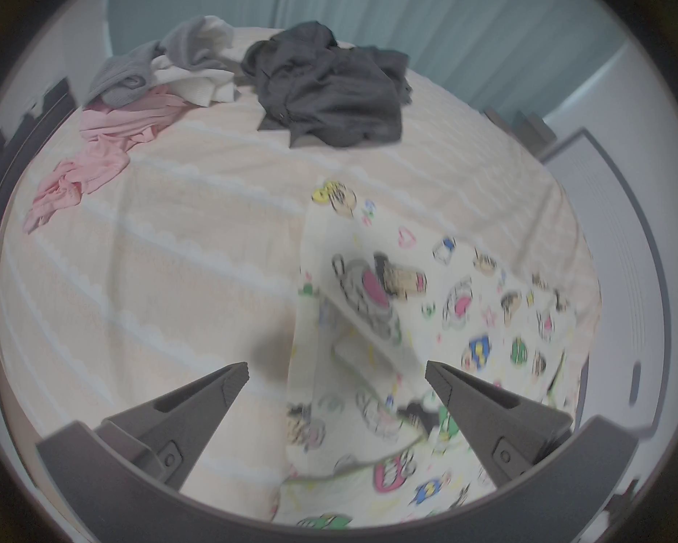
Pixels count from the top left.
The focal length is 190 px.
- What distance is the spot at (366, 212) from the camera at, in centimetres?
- 18.3 centimetres.
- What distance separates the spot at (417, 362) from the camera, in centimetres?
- 15.3 centimetres.
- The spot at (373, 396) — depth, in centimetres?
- 13.3 centimetres.
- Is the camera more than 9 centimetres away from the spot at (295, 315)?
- Yep.
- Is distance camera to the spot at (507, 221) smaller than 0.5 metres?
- Yep.
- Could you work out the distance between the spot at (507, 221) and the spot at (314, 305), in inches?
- 16.0 inches.
